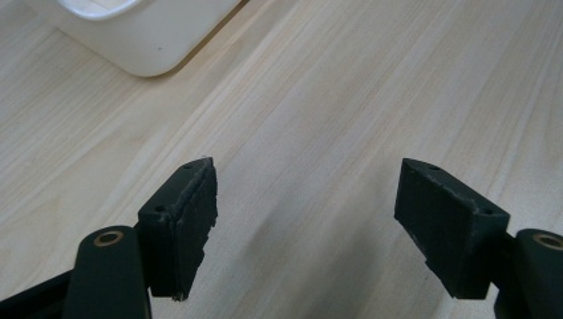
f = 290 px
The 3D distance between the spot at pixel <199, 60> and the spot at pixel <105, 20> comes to 2.2 in.
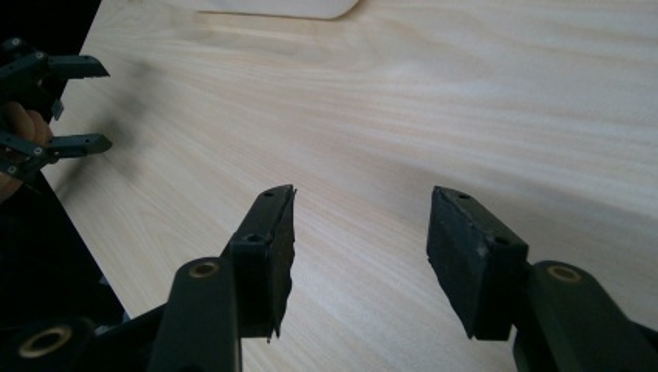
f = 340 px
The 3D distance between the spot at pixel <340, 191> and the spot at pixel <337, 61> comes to 3.1 in.
